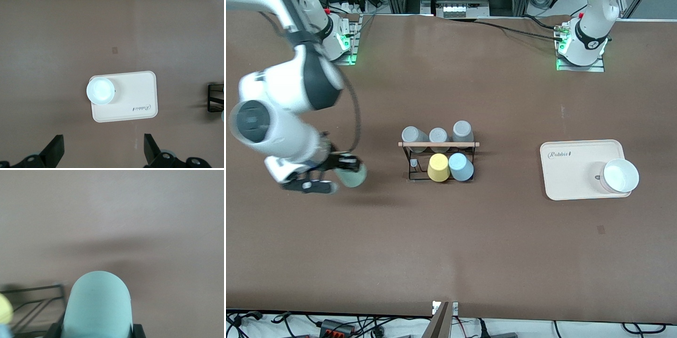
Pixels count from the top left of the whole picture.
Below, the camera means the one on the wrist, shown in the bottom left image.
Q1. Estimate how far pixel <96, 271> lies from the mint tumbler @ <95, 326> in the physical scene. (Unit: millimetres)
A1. 80 millimetres

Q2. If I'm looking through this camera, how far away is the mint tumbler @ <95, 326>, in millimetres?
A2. 127 millimetres

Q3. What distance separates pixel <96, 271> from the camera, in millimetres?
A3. 200 millimetres

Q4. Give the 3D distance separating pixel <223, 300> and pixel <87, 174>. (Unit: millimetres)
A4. 372 millimetres

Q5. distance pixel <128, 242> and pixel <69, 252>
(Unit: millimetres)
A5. 123 millimetres

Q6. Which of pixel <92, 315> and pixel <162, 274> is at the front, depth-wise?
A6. Pixel <92, 315>

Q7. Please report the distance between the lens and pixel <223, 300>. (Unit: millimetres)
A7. 379 millimetres

